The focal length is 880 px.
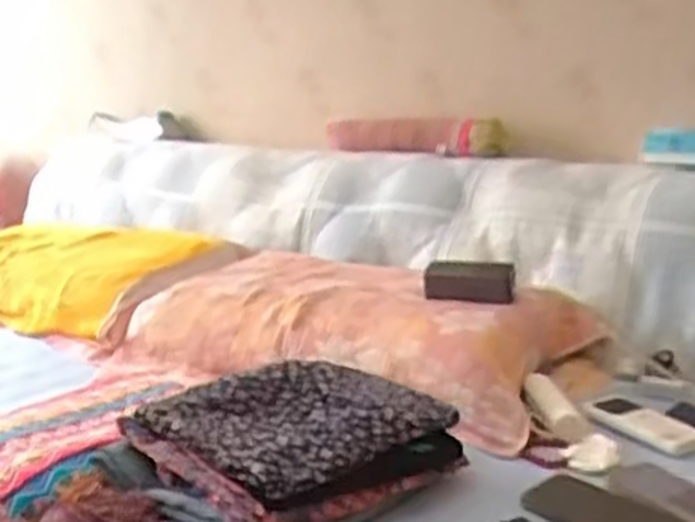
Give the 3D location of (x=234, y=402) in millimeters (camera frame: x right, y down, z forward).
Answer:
(-120, 149, 935)

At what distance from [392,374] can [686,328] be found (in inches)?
17.63

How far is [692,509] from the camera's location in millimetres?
930

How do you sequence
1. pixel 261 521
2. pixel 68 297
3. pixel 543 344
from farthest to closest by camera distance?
pixel 68 297, pixel 543 344, pixel 261 521

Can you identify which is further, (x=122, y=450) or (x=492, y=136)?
(x=492, y=136)

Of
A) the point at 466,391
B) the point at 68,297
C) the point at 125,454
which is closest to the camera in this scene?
the point at 125,454

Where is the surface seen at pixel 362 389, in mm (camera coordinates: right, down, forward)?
(17, 145, 993)

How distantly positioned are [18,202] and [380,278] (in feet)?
5.256

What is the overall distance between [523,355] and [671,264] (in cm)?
29.3

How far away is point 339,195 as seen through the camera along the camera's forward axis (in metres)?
1.621

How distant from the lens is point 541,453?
1.061m

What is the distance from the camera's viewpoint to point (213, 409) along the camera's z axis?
91.7cm

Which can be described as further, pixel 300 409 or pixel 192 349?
pixel 192 349

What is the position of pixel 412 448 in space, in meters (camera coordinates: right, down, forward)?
(0.067, 0.195, 0.920)

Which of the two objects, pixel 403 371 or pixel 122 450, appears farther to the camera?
pixel 403 371

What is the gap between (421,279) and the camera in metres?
1.327

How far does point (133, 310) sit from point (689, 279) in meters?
0.859

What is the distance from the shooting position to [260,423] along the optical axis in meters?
0.914

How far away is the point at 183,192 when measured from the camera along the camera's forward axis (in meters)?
1.979

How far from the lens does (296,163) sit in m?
1.683

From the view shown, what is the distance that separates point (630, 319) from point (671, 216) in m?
0.166

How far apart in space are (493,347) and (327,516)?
40.7cm

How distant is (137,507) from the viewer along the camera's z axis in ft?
2.777
